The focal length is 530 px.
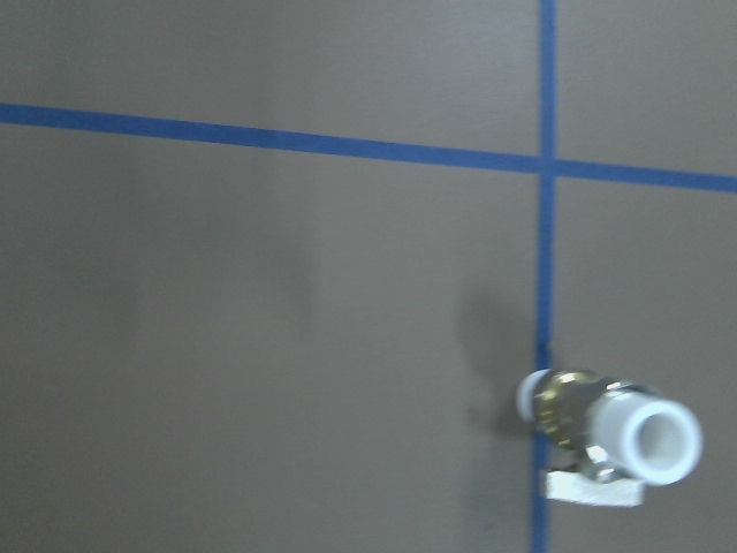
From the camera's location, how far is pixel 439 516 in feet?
0.958

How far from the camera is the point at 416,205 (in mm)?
296

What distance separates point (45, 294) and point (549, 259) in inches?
10.65

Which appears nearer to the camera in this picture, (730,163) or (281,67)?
(281,67)

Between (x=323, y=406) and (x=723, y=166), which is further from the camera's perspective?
(x=723, y=166)

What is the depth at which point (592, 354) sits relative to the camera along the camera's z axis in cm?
30.5

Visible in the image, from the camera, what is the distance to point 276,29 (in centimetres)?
29.0

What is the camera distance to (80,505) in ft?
0.889

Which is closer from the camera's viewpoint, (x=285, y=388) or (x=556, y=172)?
(x=285, y=388)

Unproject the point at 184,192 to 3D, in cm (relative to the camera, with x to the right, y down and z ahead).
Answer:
(-9.7, -4.5, 28.2)

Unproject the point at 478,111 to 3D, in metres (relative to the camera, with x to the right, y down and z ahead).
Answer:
(0.062, -0.095, 0.302)

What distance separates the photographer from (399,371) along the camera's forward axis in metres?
0.292

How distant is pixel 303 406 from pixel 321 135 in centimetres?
14.7

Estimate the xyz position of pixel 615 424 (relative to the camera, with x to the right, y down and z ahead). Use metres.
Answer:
(0.100, 0.059, 0.216)

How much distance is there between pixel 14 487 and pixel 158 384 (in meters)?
0.086

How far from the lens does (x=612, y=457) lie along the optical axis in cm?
21.9

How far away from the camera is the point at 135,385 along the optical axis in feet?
0.906

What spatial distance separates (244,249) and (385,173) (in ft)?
0.285

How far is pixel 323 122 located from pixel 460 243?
101 mm

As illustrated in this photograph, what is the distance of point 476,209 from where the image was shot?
300mm

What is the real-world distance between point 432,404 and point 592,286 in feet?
0.375
